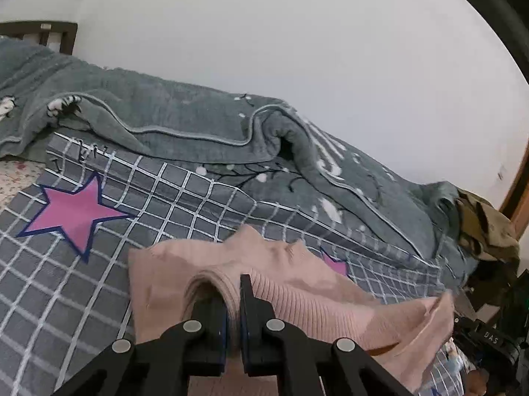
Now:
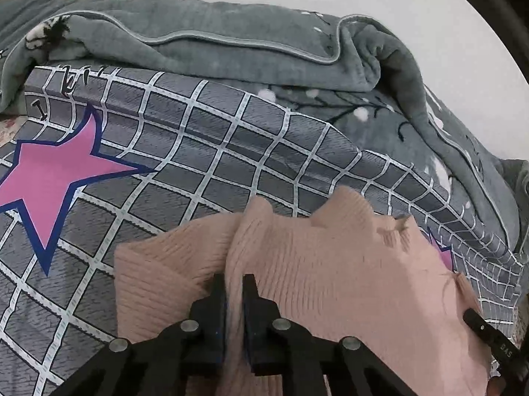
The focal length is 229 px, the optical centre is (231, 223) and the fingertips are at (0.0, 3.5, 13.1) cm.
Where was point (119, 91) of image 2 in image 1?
[116, 166]
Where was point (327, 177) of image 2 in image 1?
[237, 219]
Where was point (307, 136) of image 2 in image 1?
[223, 196]
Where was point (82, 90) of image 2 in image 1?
[92, 161]
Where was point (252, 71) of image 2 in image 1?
[193, 155]
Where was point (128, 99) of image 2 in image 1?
[121, 172]
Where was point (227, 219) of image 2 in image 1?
[177, 242]
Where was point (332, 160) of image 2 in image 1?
[238, 209]
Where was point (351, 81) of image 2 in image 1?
[255, 157]
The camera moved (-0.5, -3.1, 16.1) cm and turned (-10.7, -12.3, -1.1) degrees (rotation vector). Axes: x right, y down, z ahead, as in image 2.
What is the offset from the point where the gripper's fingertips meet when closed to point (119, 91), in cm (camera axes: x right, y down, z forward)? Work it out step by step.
Same point in image 1: (116, 166)
Lens distortion: noticeable, but triangulation still works here
Without the rotation = (116, 166) rotated by (10.7, 12.3, 1.1) degrees = (169, 123)
Disparity in x = 169 − 119 = 50 px
Pixels from centre = 169 − 231 = -62 px
Depth = (focal length × move right − pixels from centre × move ahead) / disparity = (229 × (-0.5) − (-62) × 16.1) / 50 = (-114.5 − (-998.2)) / 50 = 883.7 / 50 = 17.7 cm
Right of the camera ≈ -11.0 cm
Down from the camera ≈ -13.0 cm
Offset = (right, down, depth) − fingertips = (-11.0, -13.0, 17.7) − (0.0, 3.5, 13.1) = (-11.0, -16.5, 4.6) cm
Between the fingers? no
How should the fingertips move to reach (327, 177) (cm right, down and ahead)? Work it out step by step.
Same point in image 1: (237, 219)
Lens distortion: too large to triangulate
Estimated depth ≈ 22.4 cm
Right of the camera ≈ 10.2 cm
Down from the camera ≈ -4.9 cm
Offset = (right, down, depth) − fingertips = (10.2, -4.9, 22.4) − (0.0, 3.5, 13.1) = (10.2, -8.4, 9.3) cm
Between the fingers? no
